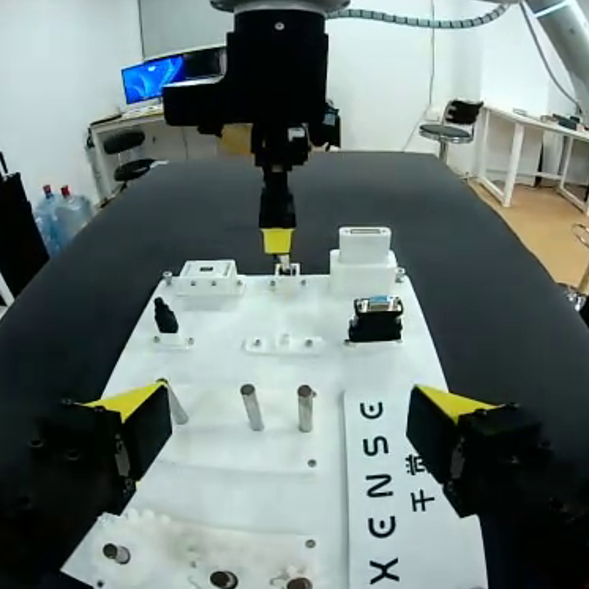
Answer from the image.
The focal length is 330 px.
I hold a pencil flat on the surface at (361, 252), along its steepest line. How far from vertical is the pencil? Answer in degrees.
Roughly 7 degrees.
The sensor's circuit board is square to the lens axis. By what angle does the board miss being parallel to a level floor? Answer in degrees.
Roughly 52 degrees.
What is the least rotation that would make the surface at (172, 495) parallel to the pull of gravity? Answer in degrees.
Roughly 90 degrees.
